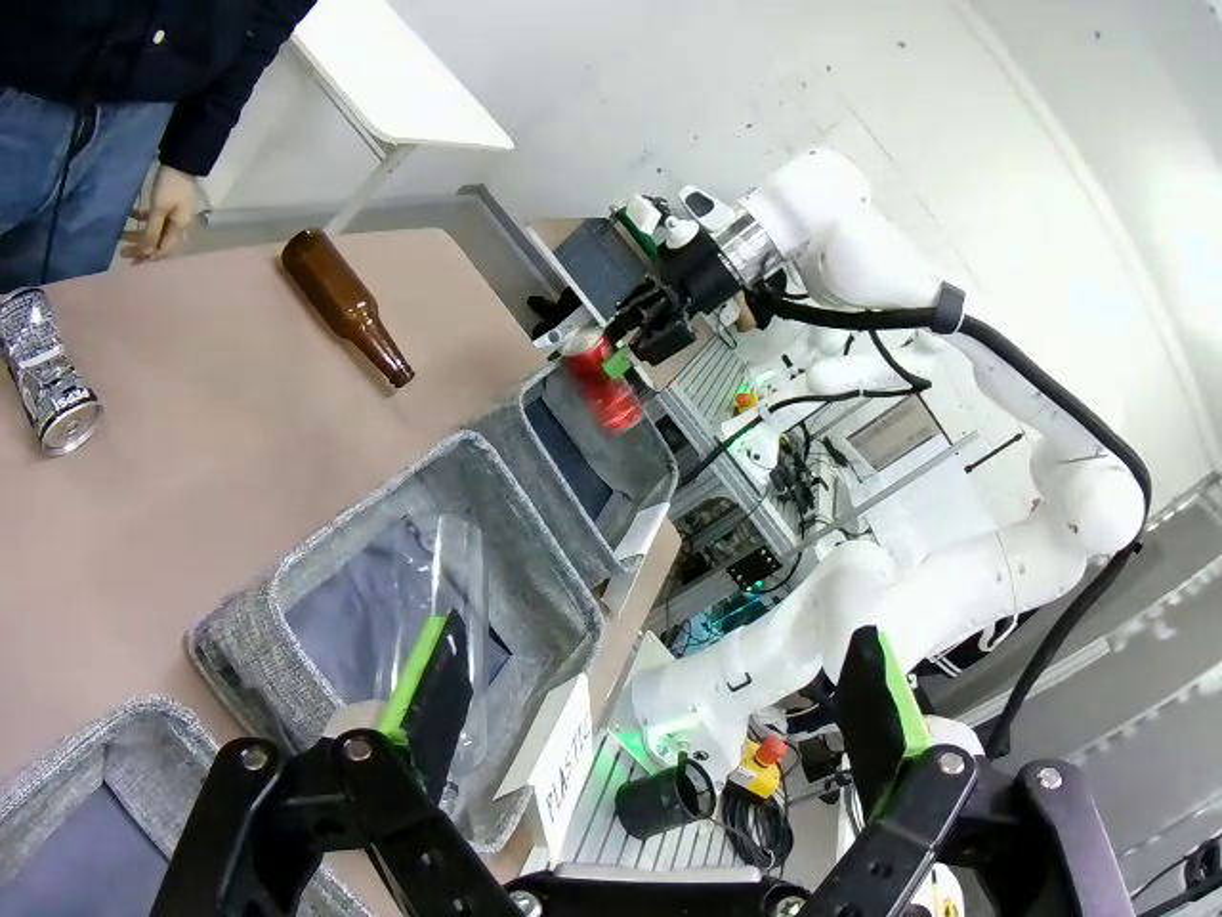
Q1. If something were placed exactly halfway between the brown bottle @ [312, 258] and the silver can @ [62, 405], would it appear to the right of the brown bottle @ [312, 258]?
A1. no

Q2. If the brown bottle @ [312, 258] tows the silver can @ [62, 405] behind it, which way is the pair heading in the image, right or left?
A2. right

Q3. If a photographer sorted just the silver can @ [62, 405] and the brown bottle @ [312, 258] into near and far layers, would the brown bottle @ [312, 258] go in the background or the foreground?
A3. the background

